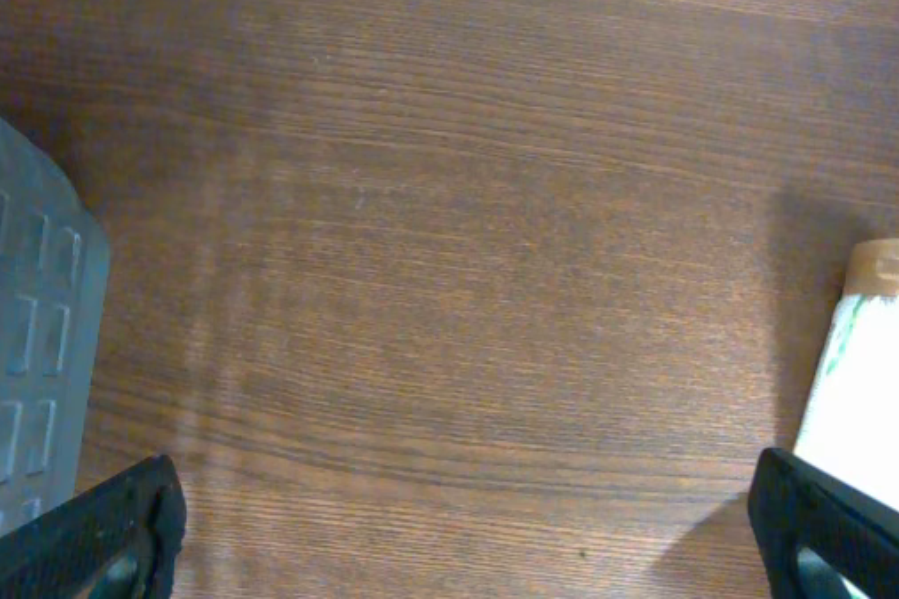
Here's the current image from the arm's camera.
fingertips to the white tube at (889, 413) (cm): 24.4
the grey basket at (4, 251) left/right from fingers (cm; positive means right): -16.3
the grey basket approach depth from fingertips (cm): 11.3
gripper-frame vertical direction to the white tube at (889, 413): down
